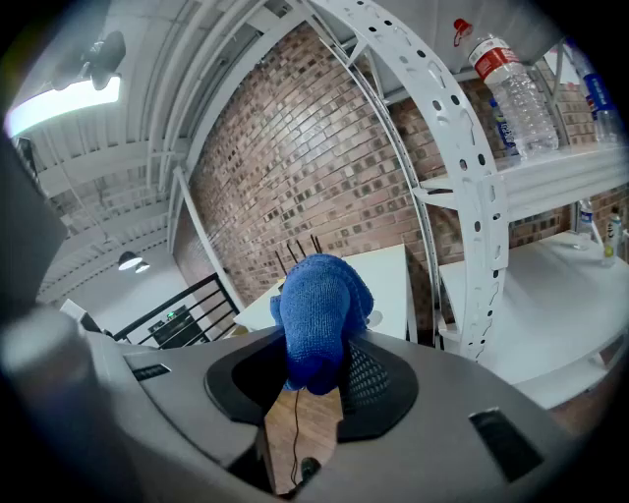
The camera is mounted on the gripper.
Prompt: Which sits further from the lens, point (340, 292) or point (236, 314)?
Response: Point (236, 314).

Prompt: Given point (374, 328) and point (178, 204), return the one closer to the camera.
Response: Point (374, 328).

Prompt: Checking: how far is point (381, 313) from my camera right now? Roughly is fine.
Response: Approx. 0.38 m.

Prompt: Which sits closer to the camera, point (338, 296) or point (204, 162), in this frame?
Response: Point (338, 296).

